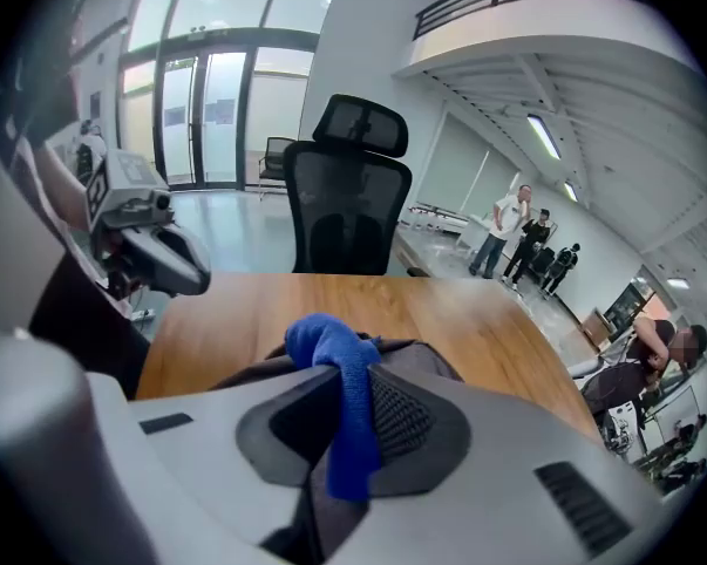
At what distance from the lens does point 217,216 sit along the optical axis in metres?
2.131

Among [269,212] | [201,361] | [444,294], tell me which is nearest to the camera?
[201,361]

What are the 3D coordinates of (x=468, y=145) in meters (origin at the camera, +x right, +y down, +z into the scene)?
(2.554, -3.024, 2.895)

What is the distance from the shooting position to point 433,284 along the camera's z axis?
1.585 feet

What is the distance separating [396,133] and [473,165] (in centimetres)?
440.9

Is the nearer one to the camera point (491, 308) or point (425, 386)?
point (425, 386)

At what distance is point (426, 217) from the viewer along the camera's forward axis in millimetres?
3690

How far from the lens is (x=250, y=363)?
221mm

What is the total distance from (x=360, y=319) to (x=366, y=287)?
0.095 meters

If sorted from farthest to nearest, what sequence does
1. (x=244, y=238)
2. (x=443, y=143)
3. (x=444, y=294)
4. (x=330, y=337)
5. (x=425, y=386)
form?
(x=443, y=143)
(x=244, y=238)
(x=444, y=294)
(x=330, y=337)
(x=425, y=386)

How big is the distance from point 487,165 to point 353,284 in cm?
527.2

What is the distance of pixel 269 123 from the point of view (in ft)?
7.301

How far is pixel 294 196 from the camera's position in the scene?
22.68 inches

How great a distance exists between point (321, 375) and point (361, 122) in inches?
29.81

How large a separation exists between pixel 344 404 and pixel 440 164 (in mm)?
4438

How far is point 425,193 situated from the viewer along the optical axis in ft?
11.764

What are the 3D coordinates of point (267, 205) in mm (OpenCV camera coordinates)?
(-1444, -1289, 2663)

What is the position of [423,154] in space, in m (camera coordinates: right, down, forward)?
(1.393, -2.540, 2.890)

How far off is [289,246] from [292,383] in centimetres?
208.4

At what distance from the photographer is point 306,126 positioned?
87.06 inches

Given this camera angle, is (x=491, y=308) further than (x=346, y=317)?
Yes

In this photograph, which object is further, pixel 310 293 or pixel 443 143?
pixel 443 143

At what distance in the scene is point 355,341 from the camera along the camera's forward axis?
11.3cm
